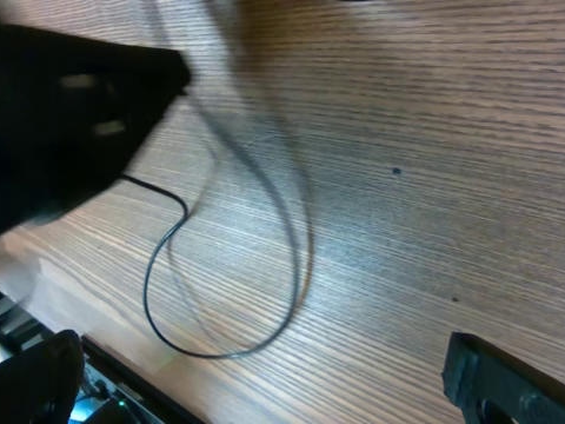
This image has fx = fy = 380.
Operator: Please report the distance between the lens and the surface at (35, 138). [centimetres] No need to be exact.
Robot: approx. 12 centimetres
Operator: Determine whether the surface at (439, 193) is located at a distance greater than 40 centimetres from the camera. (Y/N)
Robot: N
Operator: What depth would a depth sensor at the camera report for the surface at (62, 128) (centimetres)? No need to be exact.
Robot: approx. 13 centimetres
